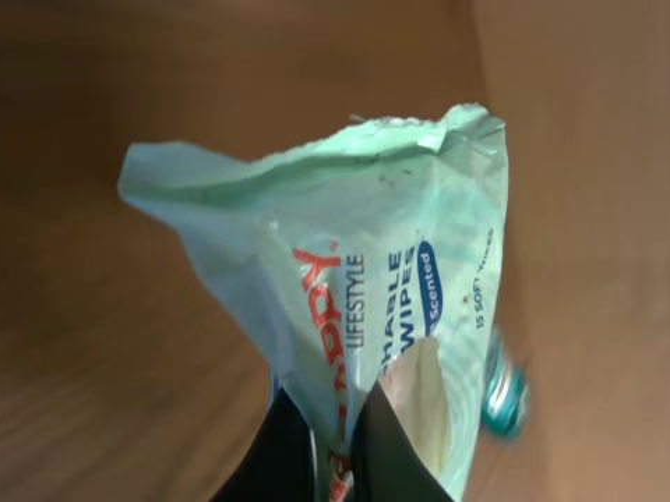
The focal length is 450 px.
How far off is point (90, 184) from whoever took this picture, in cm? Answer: 18.5
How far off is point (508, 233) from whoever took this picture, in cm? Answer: 57.3
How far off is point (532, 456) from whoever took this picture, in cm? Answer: 57.7
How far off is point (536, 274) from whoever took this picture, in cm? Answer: 58.5
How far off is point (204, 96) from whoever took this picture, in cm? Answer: 23.1
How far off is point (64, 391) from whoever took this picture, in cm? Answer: 17.3
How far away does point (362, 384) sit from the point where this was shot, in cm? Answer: 7.9
